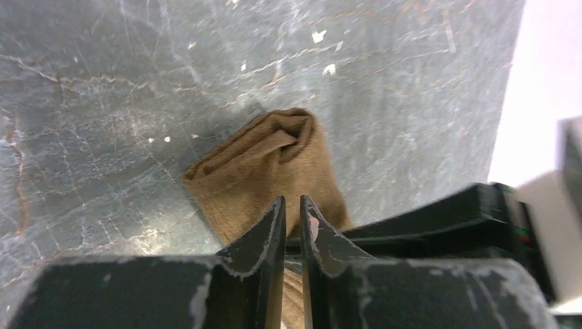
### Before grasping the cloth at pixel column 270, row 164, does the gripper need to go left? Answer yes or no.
yes

